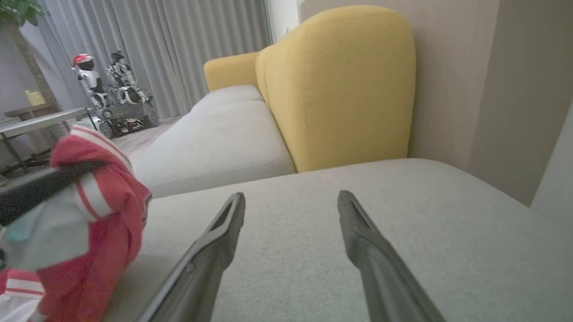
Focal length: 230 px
What's the z-distance of point (x=111, y=81) from the camera? I need it in centimeters. A rough figure will do. Tell me briefly. -> The depth is 304 centimeters.
What's the distance from my viewpoint to point (x=143, y=93)? I need it in centimeters. A rough figure will do. Tell me briefly. -> Around 311 centimeters.
Depth ordering question: point (x=310, y=295) in front of point (x=409, y=47) relative to the camera? -> yep
Give me the direct distance from point (x=326, y=238) to point (x=310, y=295). I need it in centimeters. A rough figure will do. Tell me briefly. -> Around 8 centimeters, point to point.
